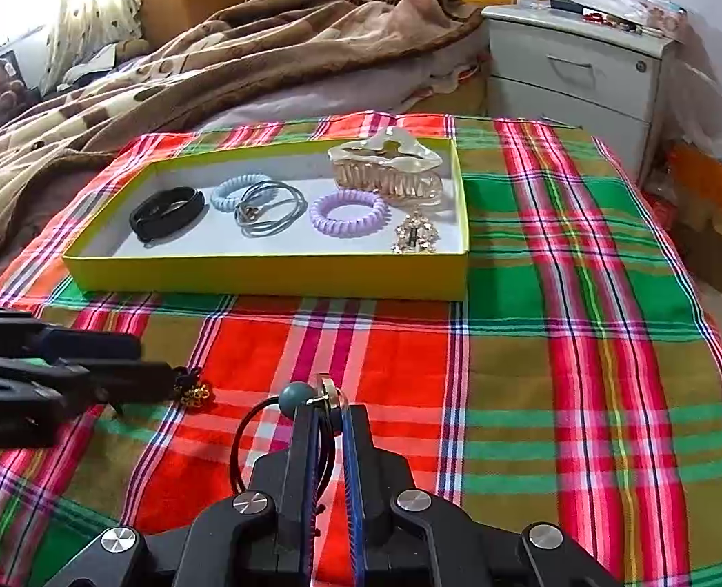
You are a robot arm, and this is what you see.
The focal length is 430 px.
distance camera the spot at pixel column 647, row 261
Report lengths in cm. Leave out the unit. 24.2
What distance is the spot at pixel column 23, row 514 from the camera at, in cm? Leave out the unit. 14.6
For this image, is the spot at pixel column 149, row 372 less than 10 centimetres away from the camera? no
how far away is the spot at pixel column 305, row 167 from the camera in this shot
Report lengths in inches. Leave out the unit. 13.6
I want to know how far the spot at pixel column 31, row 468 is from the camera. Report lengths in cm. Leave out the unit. 16.7
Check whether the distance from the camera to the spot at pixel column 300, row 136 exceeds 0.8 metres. no
